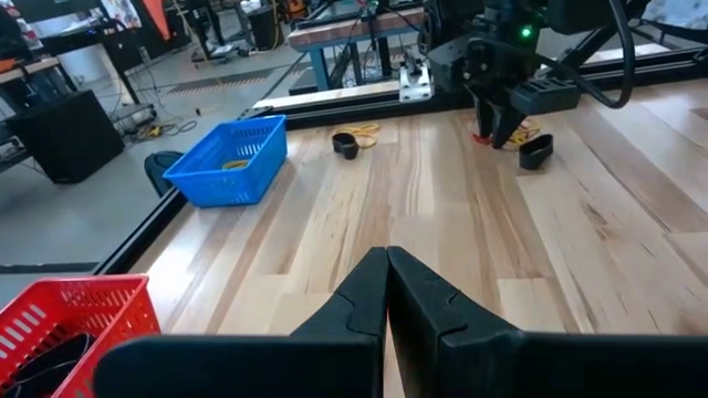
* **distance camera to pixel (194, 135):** 3.2 metres
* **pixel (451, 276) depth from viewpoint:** 0.3 metres
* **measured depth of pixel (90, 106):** 3.0 metres
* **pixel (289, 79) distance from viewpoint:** 4.0 metres
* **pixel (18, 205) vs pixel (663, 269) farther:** Pixel (18, 205)
